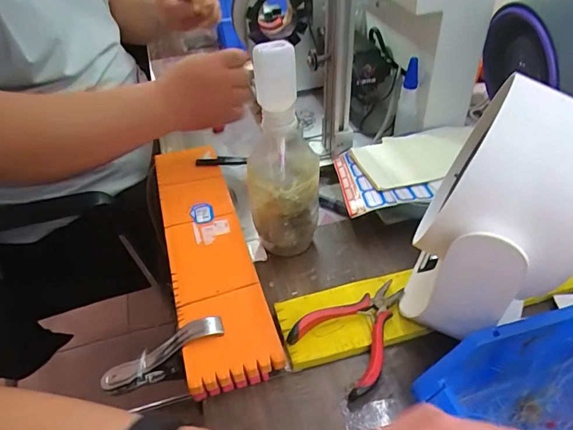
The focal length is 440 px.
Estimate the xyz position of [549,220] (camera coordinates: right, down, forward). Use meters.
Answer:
(0.161, 0.003, 0.269)

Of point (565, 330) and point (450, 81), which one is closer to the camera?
point (565, 330)

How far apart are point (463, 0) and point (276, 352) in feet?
1.334

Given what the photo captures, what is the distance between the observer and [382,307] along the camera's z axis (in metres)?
0.399

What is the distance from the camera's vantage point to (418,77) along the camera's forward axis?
534 mm

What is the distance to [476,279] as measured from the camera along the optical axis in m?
0.310

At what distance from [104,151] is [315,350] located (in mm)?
401

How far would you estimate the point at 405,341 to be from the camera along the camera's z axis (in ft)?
1.299

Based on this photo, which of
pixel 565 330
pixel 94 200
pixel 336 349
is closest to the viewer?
pixel 565 330

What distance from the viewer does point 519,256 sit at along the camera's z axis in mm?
279

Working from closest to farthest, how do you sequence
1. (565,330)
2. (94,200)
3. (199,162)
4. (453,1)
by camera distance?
1. (565,330)
2. (453,1)
3. (199,162)
4. (94,200)

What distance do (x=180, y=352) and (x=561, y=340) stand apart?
0.307 m

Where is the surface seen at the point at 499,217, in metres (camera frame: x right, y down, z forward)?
(0.134, 0.002, 0.277)

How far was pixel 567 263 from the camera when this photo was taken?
0.905 ft

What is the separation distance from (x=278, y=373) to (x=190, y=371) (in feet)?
0.243

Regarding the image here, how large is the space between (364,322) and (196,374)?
0.503 feet

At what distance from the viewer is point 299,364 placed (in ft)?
1.237

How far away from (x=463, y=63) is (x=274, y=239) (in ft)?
1.008

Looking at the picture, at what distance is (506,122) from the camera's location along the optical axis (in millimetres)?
271

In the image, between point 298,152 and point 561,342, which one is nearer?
point 561,342

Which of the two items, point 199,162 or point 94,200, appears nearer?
point 199,162

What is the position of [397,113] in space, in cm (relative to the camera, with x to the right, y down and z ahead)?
(14.6, -13.3, 57.7)

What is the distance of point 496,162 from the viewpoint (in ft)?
0.888
